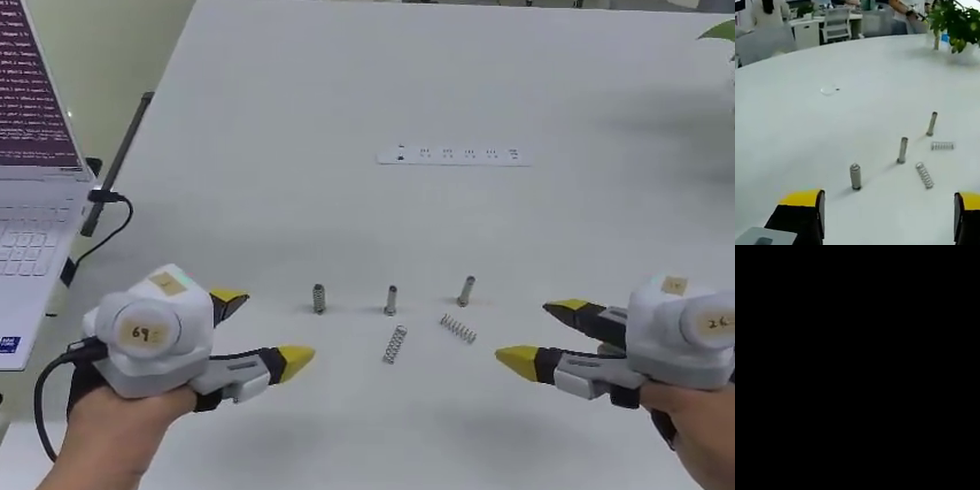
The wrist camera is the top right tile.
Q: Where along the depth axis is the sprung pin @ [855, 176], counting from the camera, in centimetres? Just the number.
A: 26.4
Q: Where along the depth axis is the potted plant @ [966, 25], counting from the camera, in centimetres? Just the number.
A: 62.5
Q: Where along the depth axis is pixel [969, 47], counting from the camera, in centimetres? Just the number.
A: 71.2
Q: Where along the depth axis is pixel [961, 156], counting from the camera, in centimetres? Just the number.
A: 32.1
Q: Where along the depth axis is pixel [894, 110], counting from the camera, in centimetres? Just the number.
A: 46.6
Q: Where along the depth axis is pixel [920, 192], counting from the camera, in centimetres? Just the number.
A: 27.2
